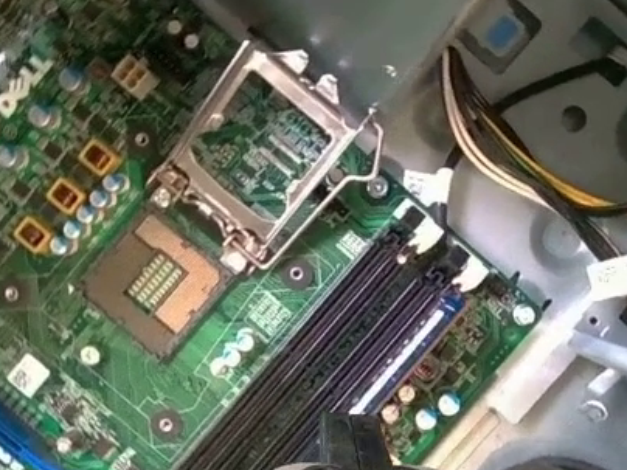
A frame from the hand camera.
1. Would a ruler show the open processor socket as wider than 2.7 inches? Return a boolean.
False
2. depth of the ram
8.3 inches.
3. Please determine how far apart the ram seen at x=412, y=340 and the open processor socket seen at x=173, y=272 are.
3.5 inches.
